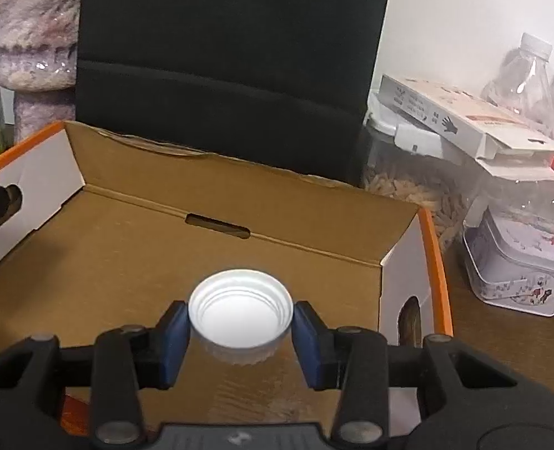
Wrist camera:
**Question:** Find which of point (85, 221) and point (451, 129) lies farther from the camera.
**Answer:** Checking point (85, 221) against point (451, 129), the farther from the camera turns out to be point (85, 221).

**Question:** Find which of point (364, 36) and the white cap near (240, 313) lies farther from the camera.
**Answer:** Checking point (364, 36) against the white cap near (240, 313), the farther from the camera turns out to be point (364, 36).

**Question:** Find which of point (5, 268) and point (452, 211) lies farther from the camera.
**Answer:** Checking point (5, 268) against point (452, 211), the farther from the camera turns out to be point (452, 211).

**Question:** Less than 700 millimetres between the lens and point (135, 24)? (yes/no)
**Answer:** yes

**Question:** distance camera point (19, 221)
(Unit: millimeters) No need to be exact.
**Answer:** The camera depth at point (19, 221) is 288 millimetres.

